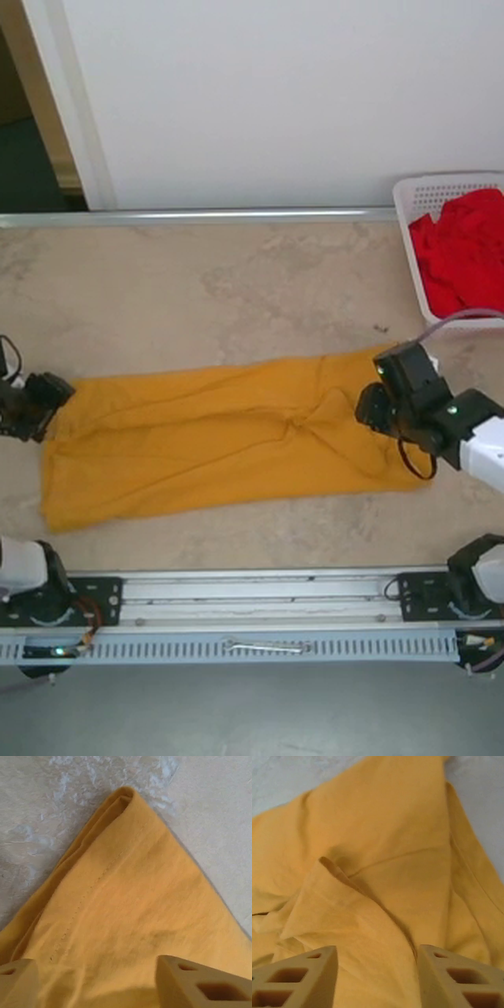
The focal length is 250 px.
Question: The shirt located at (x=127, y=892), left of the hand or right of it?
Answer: Right

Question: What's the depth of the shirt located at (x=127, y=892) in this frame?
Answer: Approx. 5.4 inches

